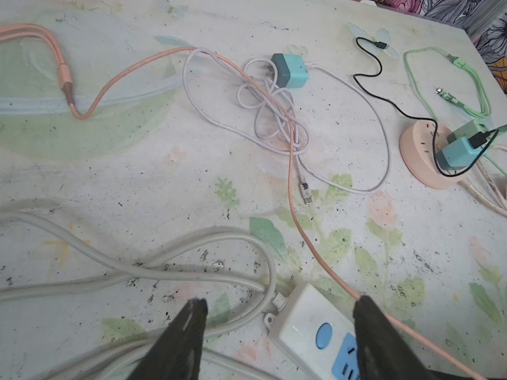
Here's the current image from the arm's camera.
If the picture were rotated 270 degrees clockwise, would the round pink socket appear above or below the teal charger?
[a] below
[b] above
[b]

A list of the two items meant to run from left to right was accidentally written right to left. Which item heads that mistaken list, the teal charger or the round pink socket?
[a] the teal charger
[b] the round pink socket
[b]

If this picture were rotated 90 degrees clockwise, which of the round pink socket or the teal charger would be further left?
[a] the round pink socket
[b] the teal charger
[a]

